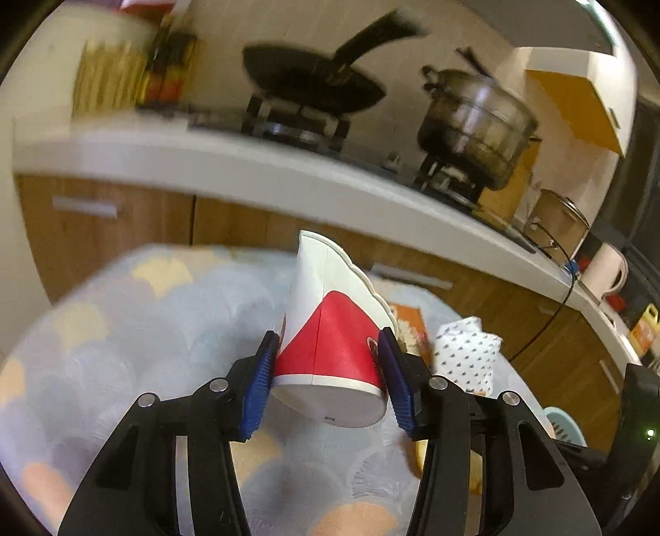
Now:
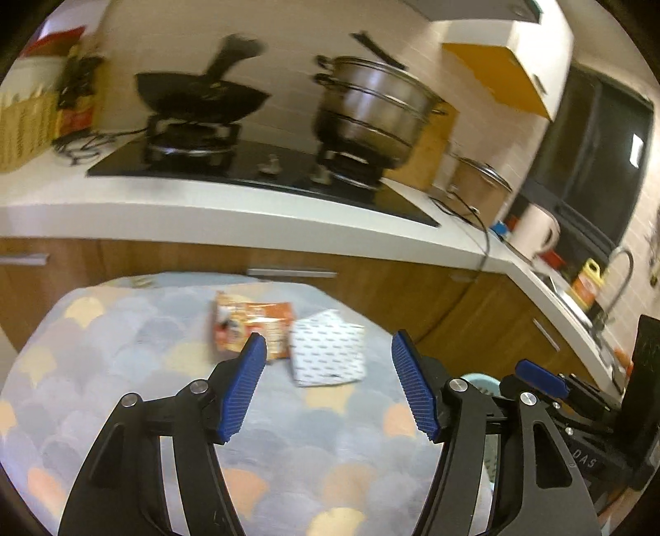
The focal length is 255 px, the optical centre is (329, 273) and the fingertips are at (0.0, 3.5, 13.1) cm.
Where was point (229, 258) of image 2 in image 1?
[354, 249]
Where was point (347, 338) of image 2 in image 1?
[487, 350]
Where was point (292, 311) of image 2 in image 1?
[421, 316]
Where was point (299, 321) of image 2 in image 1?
[445, 326]
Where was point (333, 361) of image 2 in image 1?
[471, 374]
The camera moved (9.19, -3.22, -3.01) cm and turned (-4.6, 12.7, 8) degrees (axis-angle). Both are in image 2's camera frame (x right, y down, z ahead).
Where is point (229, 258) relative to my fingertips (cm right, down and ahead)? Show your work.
In image 1: (354, 249)
Lens distortion: too large to triangulate
Depth ≈ 33.3 cm
Right of the camera ≈ -13.8 cm
Down from the camera ≈ -2.0 cm
Offset = (right, down, depth) - fingertips = (-13.8, -2.0, 33.3) - (0.0, 3.5, 13.1) = (-13.8, -5.5, 20.2) cm
Would closing now pinch that exact spot? no
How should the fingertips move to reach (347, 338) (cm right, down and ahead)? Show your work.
In image 1: (487, 350)
Lens distortion: too large to triangulate
Depth ≈ 26.5 cm
Right of the camera = (x - centre x) × depth / focal length = (347 - 329) × 26.5 / 255 = 1.9 cm
Down from the camera = (y - centre y) × depth / focal length = (338 - 273) × 26.5 / 255 = 6.8 cm
Offset = (right, down, depth) - fingertips = (1.9, 6.8, 26.5) - (0.0, 3.5, 13.1) = (1.9, 3.3, 13.4) cm
Would closing now pinch that exact spot? no
